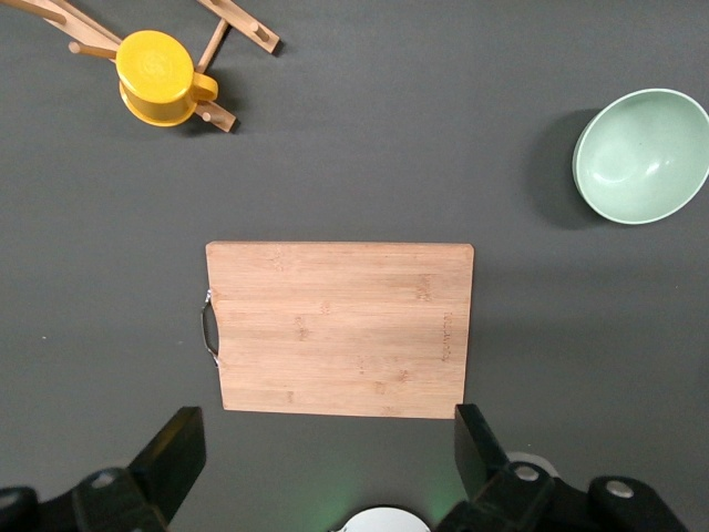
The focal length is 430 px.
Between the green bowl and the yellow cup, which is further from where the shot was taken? the green bowl
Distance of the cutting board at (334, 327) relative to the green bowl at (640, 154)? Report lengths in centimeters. 40.7 centimeters
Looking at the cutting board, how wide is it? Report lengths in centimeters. 32.5 centimeters
